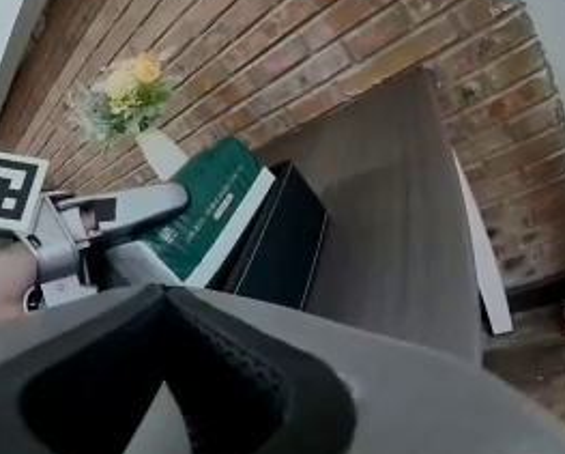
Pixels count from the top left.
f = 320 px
In this image, the depth of the spot at (x=33, y=186) is roughly 187 millimeters.
In terms of distance to the camera, between the spot at (x=11, y=248) and the packet at (x=222, y=188) the larger belongs to the packet at (x=222, y=188).
As for the spot at (x=346, y=239) and the spot at (x=56, y=82), the farther away is the spot at (x=56, y=82).
Measured from the camera, the farther of the spot at (x=134, y=160) and the spot at (x=207, y=145) is the spot at (x=134, y=160).
In this image, the depth of the spot at (x=59, y=91) is roughly 811 millimeters.
Going straight from the spot at (x=207, y=145) to the packet at (x=222, y=188) covers 553 millimeters.
As the crow flies, the spot at (x=59, y=91) to the spot at (x=33, y=186) is 907 millimeters.
A straight line from the spot at (x=11, y=248) to the spot at (x=134, y=160) would be 820 millimeters long.
